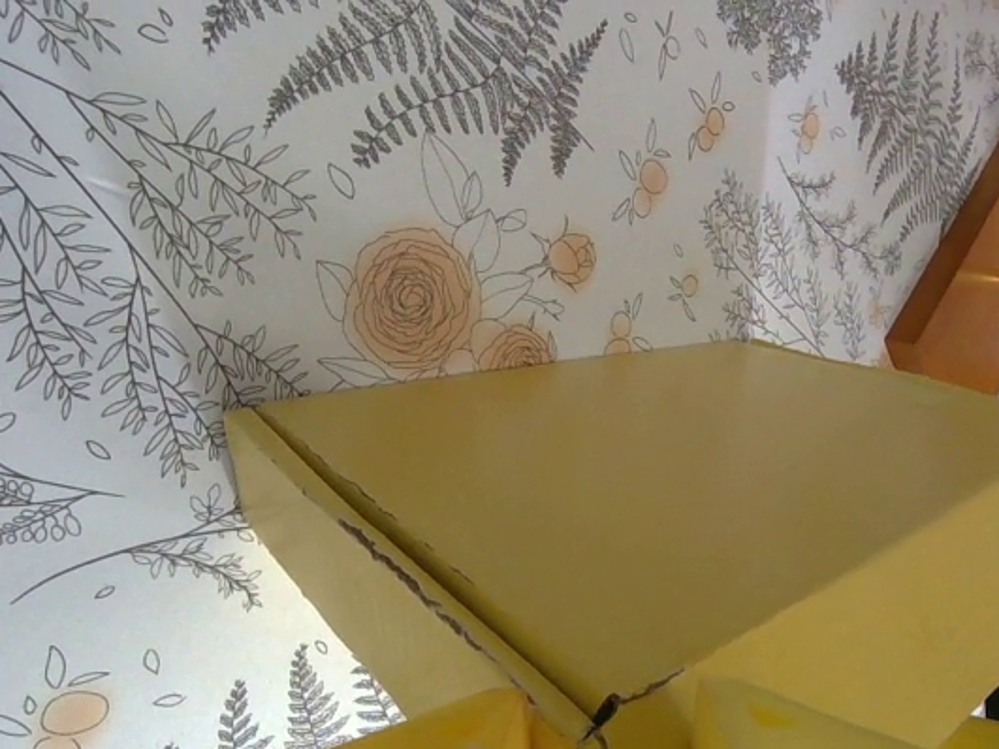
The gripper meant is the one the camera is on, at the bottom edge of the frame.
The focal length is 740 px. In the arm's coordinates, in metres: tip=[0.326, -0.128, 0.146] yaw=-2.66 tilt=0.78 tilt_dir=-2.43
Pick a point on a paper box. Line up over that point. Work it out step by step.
Paper box: pixel (591, 535)
Spot straight below the gripper: (615, 721)
Offset right in the image ≈ 0.022 m (measured parallel to the ground, though from here the point appears left of the landing spot)
Offset up in the image ≈ 0.011 m
Image right, in the arm's axes = (cos(yaw), sin(yaw)) = (cos(-2.66), sin(-2.66)) = (-0.886, -0.463)
Image up, in the arm's axes = (-sin(yaw), cos(yaw)) = (0.463, -0.886)
Move = offset right × image right + offset up × image up = 0.022 × (-0.886, -0.463) + 0.011 × (0.463, -0.886) = (-0.014, -0.020) m
New position = tip + move = (0.326, -0.128) + (-0.014, -0.020) = (0.312, -0.148) m
Length of the move = √((-0.014)² + (-0.020)²) = 0.024 m
Lined up before moving (within 0.02 m)? 0.024 ≥ 0.02, so no
